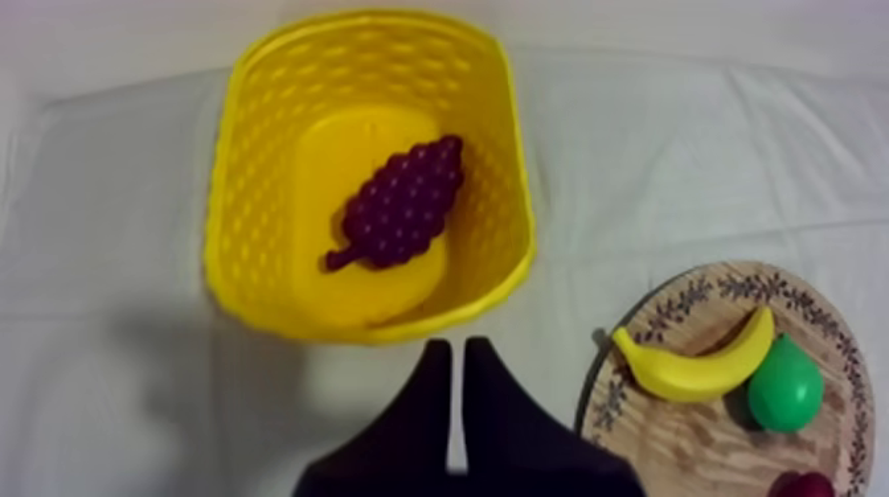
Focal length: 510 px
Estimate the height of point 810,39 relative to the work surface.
2.4 in
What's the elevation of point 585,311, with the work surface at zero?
0.0 in
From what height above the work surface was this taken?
15.0 in
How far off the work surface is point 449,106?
1.2 in
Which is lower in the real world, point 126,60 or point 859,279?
point 859,279
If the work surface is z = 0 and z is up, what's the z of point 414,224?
1.4 in
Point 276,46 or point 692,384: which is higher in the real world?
point 276,46
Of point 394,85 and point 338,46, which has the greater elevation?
point 338,46
